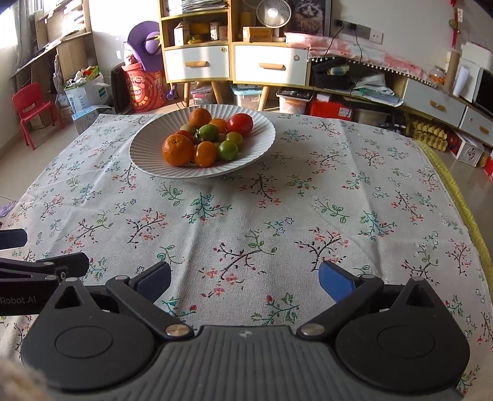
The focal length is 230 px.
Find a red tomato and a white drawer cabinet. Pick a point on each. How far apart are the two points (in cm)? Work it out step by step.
Red tomato: pixel (240, 123), depth ≈ 30.2 cm
White drawer cabinet: pixel (238, 65), depth ≈ 96.6 cm
Offset across the image ≈ 58.9 cm
Depth offset = 96.6 − 30.2 = 66.4 cm
Total distance = √(offset across the image² + depth offset²) = √(58.9² + 66.4²) = 88.8 cm
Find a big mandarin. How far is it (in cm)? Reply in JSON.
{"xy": [178, 150], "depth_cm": 26.2}
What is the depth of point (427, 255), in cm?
19.4
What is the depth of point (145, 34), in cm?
92.1
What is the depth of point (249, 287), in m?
0.19
